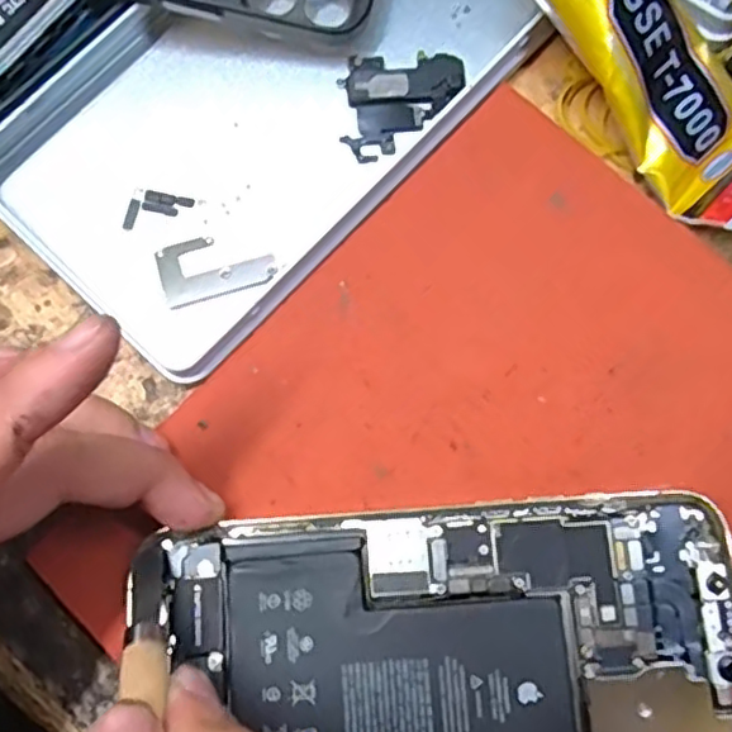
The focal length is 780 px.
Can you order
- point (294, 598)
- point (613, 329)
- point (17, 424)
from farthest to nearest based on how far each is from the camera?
point (613, 329) > point (294, 598) > point (17, 424)

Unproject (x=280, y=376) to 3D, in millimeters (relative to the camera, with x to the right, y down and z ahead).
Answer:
(-25, 3, 229)

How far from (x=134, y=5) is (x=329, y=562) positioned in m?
0.183

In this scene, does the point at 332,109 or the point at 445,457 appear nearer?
the point at 445,457

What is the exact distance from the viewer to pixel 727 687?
19.8cm

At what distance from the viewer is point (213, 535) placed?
0.702ft

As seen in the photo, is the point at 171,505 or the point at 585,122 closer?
the point at 171,505

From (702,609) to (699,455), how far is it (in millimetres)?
42

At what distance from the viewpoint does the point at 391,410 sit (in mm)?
225

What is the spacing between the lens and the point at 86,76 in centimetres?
25.0

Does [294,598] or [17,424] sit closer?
[17,424]

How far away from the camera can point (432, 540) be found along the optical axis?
21.1 centimetres

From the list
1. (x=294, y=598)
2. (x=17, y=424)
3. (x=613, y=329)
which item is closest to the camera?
(x=17, y=424)

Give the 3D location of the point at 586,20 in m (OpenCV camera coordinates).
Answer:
(0.063, -0.098, 0.220)

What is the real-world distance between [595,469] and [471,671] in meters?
0.065

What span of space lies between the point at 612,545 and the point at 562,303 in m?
0.071

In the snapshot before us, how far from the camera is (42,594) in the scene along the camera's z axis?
0.220 m

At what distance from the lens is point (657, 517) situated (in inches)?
8.39

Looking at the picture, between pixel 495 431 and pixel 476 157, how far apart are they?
8.6 cm

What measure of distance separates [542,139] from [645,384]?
8.3cm

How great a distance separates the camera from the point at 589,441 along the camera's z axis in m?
0.221

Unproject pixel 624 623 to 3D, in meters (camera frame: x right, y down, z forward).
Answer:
(0.068, 0.068, 0.203)

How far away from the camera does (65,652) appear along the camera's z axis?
217 mm
